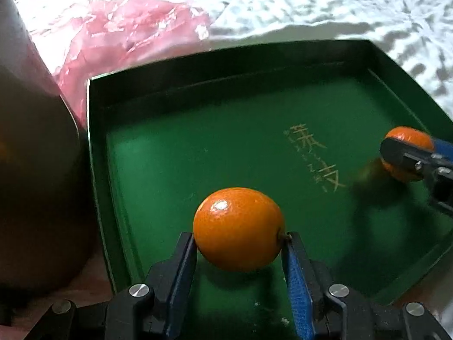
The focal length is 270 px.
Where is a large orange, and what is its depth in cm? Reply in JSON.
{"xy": [239, 227], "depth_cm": 10.4}
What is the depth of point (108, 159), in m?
0.17
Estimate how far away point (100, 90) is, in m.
0.18
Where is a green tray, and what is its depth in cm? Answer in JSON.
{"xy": [291, 121], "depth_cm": 20.8}
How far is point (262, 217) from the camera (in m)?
0.11
